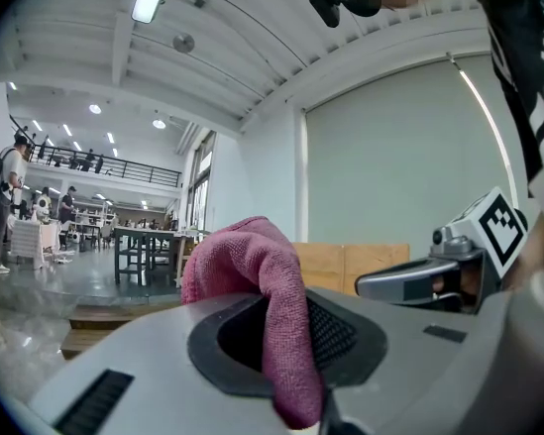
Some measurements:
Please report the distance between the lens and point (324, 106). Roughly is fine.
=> 1.4 metres
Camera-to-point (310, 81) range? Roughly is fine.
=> 1.2 metres
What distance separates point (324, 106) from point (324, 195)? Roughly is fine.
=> 1.1 metres
